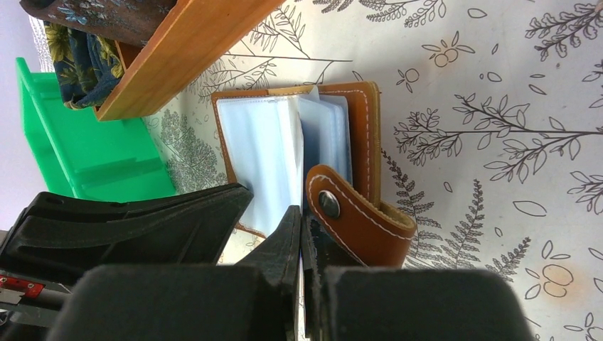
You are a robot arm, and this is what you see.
The camera is separated from the spot at pixel (205, 47) by 18.7 centimeters.
The camera is separated from the spot at pixel (488, 236) by 12.6 centimeters.
The camera is separated from the spot at pixel (385, 195) by 15.2 centimeters.
The camera is separated from the spot at pixel (530, 51) by 10.2 centimeters.
The camera is separated from the spot at pixel (586, 103) by 9.7 centimeters.
The camera is separated from the spot at pixel (405, 190) by 14.5 centimeters.
